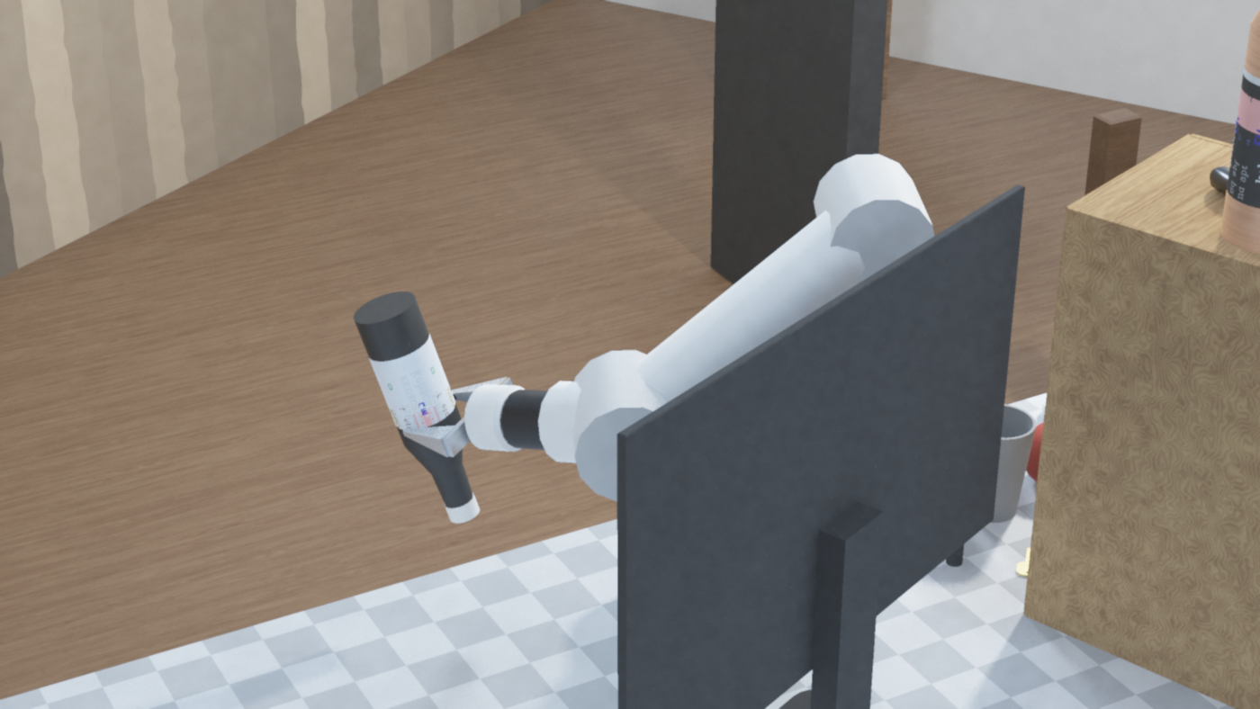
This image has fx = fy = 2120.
- which of the bottle at pixel (415, 390) and the spot at pixel (962, 168) does the camera see from farther away
Reply in plain English.
- It would be the spot at pixel (962, 168).
- Say the depth of the spot at pixel (72, 184). Reply in plain English.
- Looks like 15.0 feet.
- Distance from the spot at pixel (233, 134) to the bottle at pixel (415, 390)? Reply in plain English.
- My estimate is 10.4 feet.
- So how far away from us is the spot at pixel (1155, 147) in this picture? Reply in plain English.
- Its depth is about 16.7 feet.
- How much distance separates the camera from the spot at pixel (445, 501)? Reply in plain English.
- The spot at pixel (445, 501) sits about 6.7 feet away.
- how far the spot at pixel (1155, 147) from the spot at pixel (962, 168)
Reply in plain English.
- 1.6 feet
- Which lies at a shorter distance from the camera: the spot at pixel (799, 690) or the spot at pixel (233, 134)? Reply in plain English.
- The spot at pixel (799, 690), I think.
- For this image, determine the depth of the spot at pixel (266, 444). Reply in plain English.
- The spot at pixel (266, 444) sits about 12.6 feet away.
